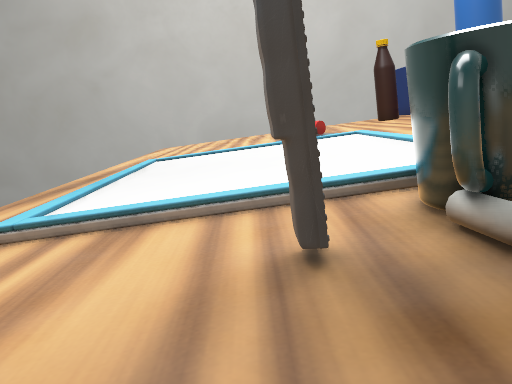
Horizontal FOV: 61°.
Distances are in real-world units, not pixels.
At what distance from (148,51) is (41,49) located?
0.539 m

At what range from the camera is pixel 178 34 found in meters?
2.201

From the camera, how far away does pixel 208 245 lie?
22.0cm

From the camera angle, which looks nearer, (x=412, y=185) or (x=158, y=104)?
(x=412, y=185)

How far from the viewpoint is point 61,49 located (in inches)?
86.66

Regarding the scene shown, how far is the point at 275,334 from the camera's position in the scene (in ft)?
0.399

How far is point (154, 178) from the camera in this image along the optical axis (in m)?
0.490

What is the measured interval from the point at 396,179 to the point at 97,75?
2.220 meters

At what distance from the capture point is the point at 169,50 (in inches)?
87.14

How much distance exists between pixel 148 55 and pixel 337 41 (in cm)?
96.9

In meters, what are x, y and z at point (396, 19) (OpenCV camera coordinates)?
(0.716, -0.879, 2.212)

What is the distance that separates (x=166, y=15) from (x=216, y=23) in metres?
0.253

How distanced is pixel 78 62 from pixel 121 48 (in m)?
0.232

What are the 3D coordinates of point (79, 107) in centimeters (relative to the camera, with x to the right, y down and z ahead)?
(-91.5, -43.8, 225.1)

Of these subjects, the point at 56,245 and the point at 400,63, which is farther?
the point at 400,63

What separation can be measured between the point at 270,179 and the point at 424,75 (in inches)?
6.76

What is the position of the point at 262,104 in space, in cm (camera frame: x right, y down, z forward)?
(3.4, -45.7, 226.9)

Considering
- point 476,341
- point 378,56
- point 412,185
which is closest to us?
point 476,341

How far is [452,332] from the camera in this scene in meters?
0.110

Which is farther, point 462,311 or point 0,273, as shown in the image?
point 0,273

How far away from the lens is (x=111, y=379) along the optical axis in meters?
0.111

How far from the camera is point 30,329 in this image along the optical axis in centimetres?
14.8

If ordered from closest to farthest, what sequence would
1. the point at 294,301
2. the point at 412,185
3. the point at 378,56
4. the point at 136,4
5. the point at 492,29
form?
the point at 294,301
the point at 492,29
the point at 412,185
the point at 378,56
the point at 136,4
